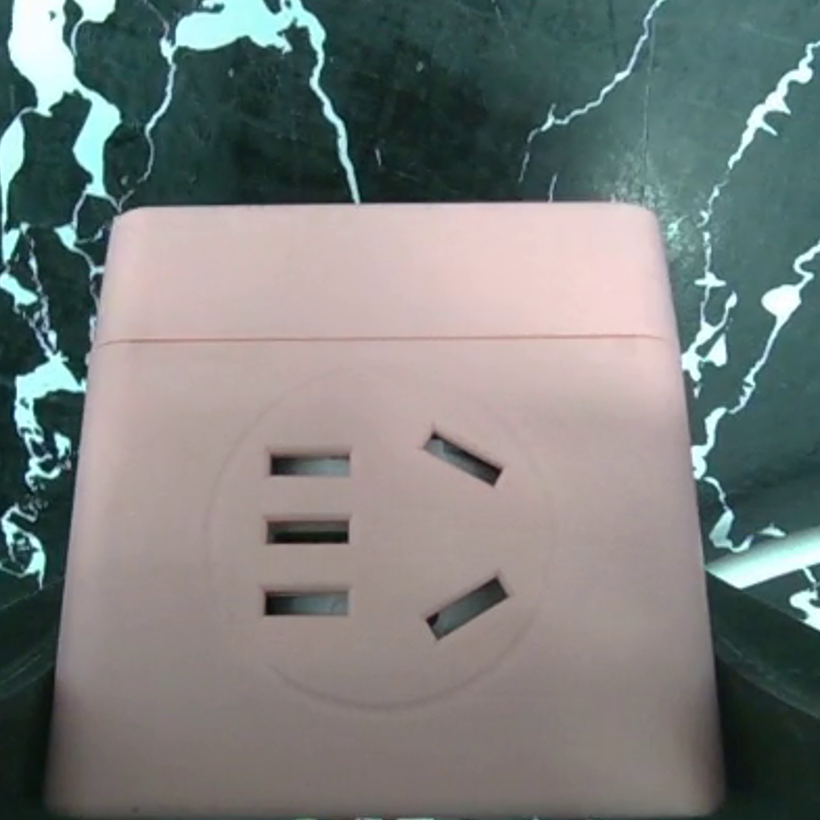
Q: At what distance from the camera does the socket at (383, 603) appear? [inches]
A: Roughly 3.1 inches.
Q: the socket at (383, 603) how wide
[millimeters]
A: 57 millimeters wide.
